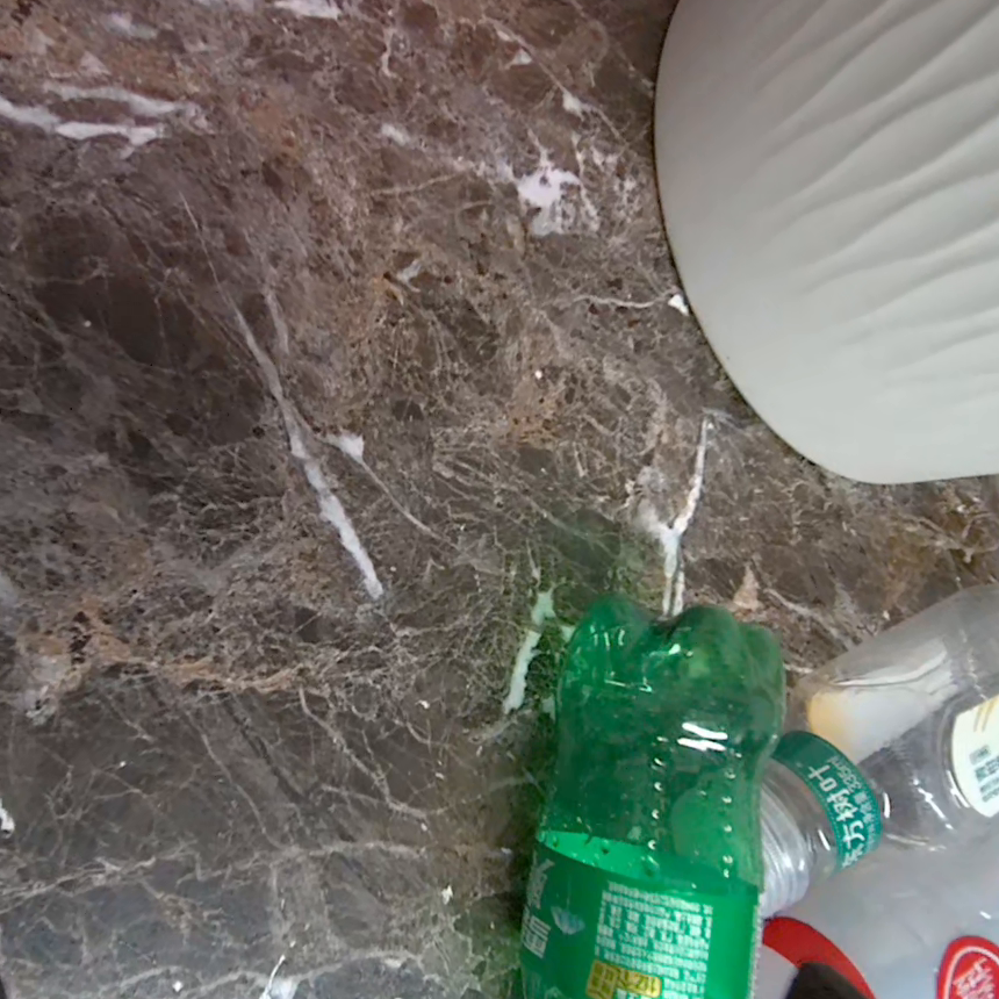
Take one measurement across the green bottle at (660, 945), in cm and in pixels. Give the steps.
True span ≈ 5.6 cm
Edge pixels: (523, 931), (752, 955)
Span in the image = √((752 - 523)² + (955 - 931)²) = 230 px
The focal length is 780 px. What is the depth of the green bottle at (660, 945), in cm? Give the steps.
Depth = focal length · true span / span in the image = 780 · 5.6 / 230 = 19.0 cm
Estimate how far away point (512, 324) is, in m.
0.254
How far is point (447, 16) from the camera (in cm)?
25.3
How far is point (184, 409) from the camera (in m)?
0.208
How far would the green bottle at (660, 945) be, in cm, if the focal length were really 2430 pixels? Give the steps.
Depth = focal length · true span / span in the image = 2430 · 5.6 / 230 = 59.2 cm
